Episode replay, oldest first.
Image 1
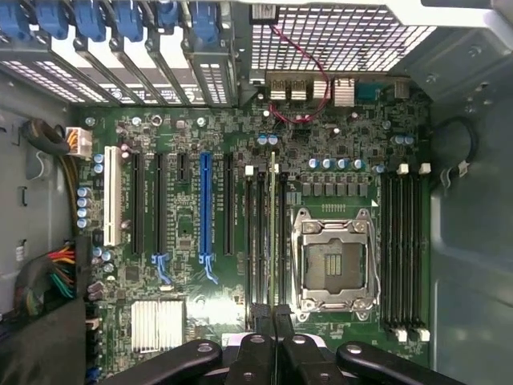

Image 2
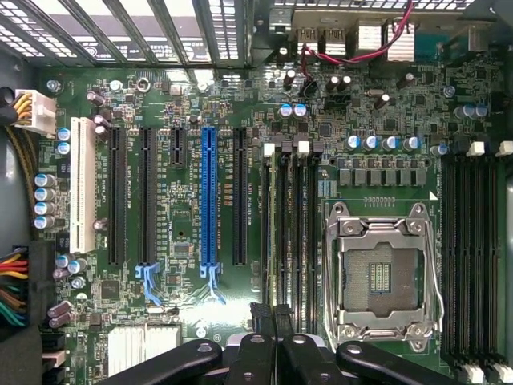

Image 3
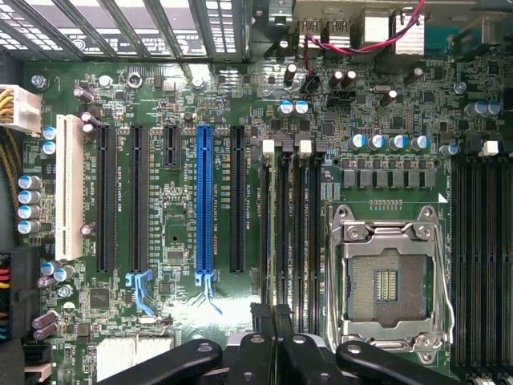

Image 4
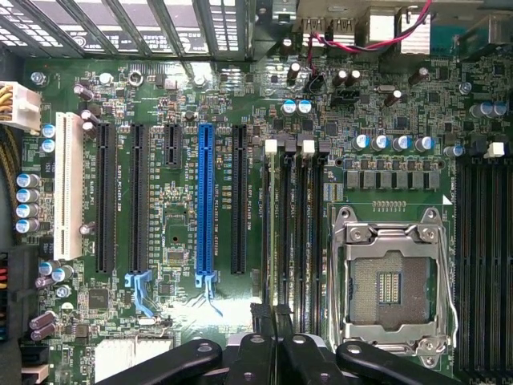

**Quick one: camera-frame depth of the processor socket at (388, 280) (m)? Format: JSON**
{"answer_m": 0.200}

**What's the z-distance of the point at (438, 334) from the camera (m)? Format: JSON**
{"answer_m": 0.199}

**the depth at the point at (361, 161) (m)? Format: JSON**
{"answer_m": 0.202}

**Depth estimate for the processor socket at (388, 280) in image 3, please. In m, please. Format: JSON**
{"answer_m": 0.202}

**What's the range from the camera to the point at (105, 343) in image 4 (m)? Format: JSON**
{"answer_m": 0.191}

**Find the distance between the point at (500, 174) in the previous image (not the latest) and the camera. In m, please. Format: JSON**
{"answer_m": 0.206}

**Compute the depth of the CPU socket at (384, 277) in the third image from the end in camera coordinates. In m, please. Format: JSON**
{"answer_m": 0.215}

